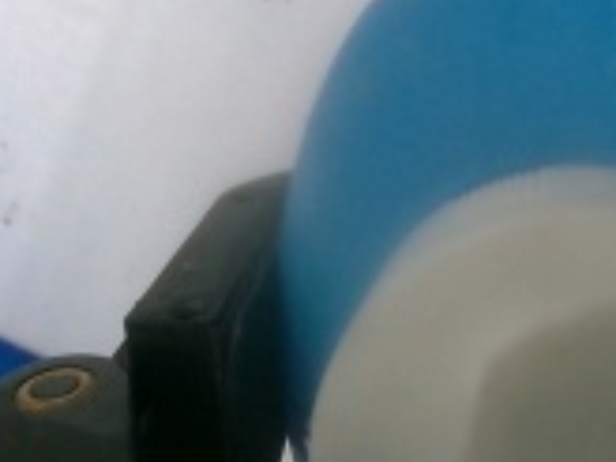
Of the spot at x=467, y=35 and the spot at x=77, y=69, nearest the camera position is the spot at x=467, y=35.
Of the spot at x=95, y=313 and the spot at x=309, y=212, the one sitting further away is the spot at x=95, y=313.
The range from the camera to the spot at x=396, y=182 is 76 millimetres.
